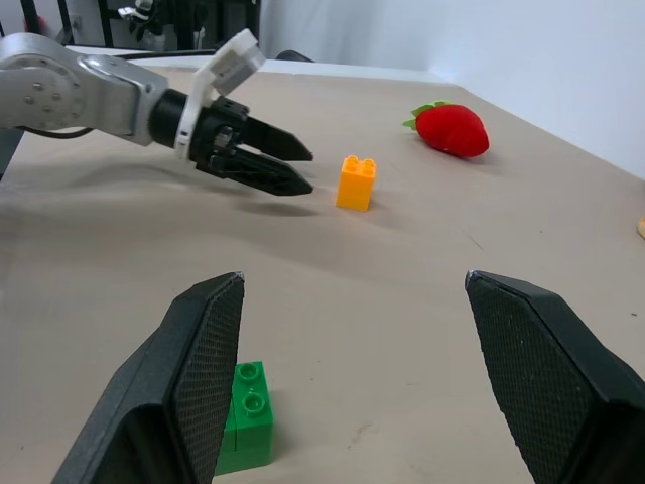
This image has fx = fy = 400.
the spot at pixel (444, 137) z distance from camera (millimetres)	495
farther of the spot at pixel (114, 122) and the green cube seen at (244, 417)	spot at pixel (114, 122)
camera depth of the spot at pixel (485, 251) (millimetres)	341
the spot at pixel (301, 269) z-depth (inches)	11.3
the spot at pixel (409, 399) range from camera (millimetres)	212
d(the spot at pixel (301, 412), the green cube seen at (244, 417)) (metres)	0.048
